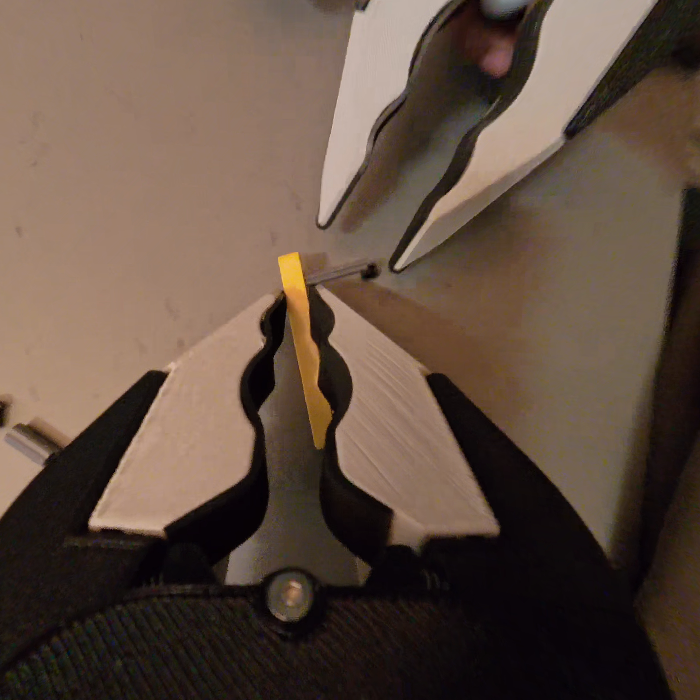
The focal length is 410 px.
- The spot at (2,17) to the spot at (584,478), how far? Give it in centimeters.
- 33.3cm.
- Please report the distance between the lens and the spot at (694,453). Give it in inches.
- 6.8in.
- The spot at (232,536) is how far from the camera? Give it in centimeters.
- 7.0cm.
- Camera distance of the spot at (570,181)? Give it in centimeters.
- 23.0cm.
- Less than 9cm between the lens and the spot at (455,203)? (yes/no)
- No.
